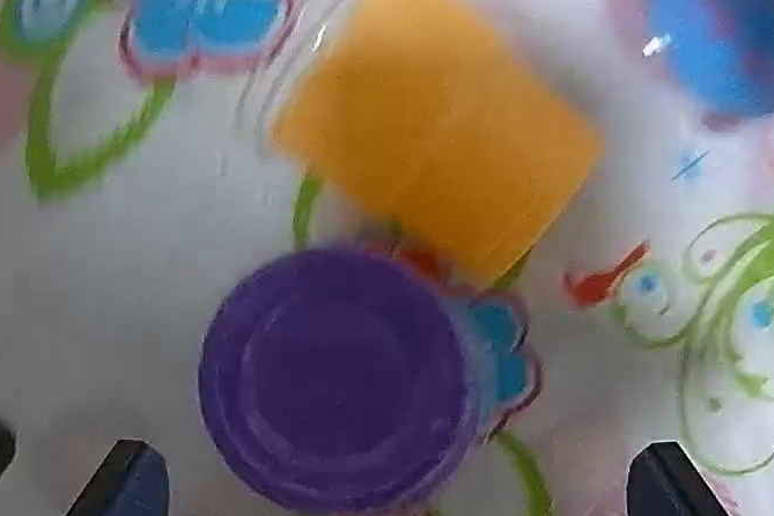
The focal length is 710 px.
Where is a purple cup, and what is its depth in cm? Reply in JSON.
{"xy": [333, 383], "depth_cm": 13.4}
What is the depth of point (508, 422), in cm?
20.6
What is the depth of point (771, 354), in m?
0.208
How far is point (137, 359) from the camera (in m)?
0.212
